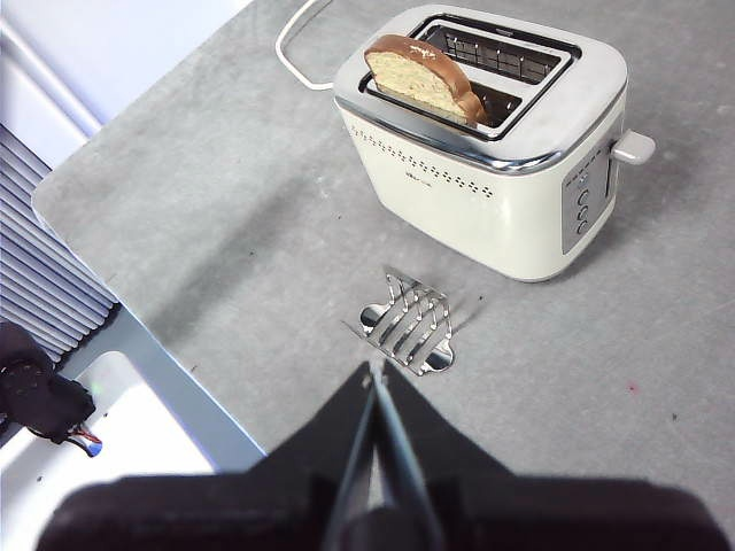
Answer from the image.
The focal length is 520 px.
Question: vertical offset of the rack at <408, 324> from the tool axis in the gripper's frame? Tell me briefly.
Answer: Shift 171 millimeters down.

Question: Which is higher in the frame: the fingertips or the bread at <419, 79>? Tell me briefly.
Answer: The bread at <419, 79> is higher in the frame.

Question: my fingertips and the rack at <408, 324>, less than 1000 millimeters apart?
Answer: Yes.

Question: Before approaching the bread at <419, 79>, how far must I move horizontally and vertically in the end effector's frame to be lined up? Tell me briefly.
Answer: The gripper should go 34 millimeters right and 67 millimeters up.

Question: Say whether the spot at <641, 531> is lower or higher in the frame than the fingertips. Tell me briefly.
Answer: The spot at <641, 531> is lower in the frame.

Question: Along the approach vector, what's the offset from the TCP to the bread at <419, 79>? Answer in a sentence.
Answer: The remaining forward travel before the fingers are even with the bread at <419, 79> is 335 millimeters.

